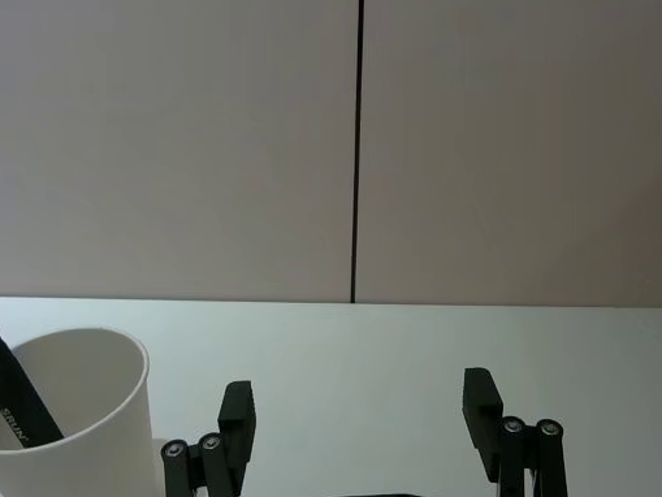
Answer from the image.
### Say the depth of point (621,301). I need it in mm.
510 millimeters

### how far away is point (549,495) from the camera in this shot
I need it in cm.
13 centimeters

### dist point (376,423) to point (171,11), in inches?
14 inches

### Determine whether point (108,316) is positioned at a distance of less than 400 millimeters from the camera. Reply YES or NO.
NO

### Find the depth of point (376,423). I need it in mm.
386 millimeters

